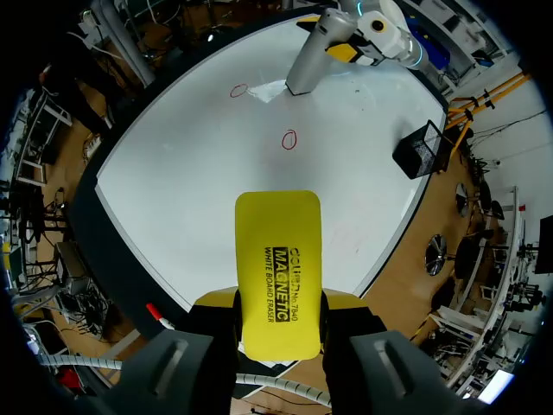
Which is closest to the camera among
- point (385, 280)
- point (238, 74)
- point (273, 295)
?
point (273, 295)

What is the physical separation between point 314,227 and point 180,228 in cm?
25.8

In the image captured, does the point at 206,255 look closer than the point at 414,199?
Yes

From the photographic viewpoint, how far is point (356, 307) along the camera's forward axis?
0.246 ft

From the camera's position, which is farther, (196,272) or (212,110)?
(212,110)

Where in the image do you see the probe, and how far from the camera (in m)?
(313,59), 0.204 m

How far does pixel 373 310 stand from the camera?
108.7 centimetres

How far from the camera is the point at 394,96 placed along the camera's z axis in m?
0.33

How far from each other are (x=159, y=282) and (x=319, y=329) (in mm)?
304

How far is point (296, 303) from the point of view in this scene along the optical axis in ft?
0.28

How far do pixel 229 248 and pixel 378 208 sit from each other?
26.9 cm

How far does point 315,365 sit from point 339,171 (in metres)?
1.48

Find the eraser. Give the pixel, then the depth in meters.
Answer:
(278, 269), 0.088 meters

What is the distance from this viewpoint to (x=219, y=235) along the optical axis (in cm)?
27.6

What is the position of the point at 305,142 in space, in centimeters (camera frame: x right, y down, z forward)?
(4.2, -12.0, 29.9)

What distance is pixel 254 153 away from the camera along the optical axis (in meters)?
0.29

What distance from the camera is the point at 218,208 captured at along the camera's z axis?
0.28m

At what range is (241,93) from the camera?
29.6 centimetres

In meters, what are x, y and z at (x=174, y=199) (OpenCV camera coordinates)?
(-0.183, -0.021, 0.273)
